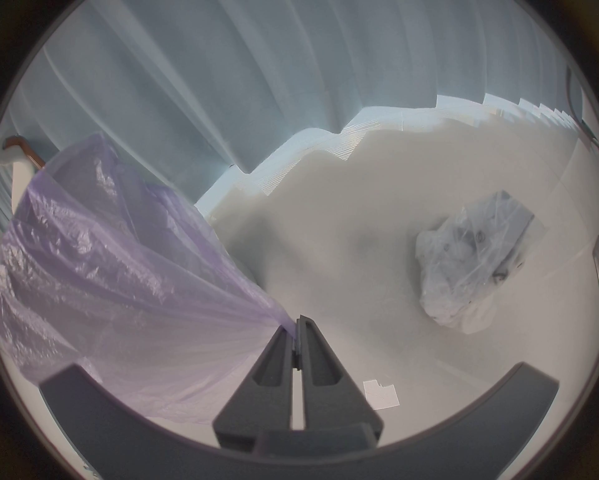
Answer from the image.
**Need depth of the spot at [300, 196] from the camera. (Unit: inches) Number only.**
11.2

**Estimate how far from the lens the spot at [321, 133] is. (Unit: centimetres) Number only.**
35.7

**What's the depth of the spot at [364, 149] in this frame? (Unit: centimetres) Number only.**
27.9

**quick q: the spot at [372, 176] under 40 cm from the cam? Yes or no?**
Yes

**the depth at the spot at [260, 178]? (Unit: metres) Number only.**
0.379

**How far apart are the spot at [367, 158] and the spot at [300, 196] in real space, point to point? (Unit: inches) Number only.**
5.6

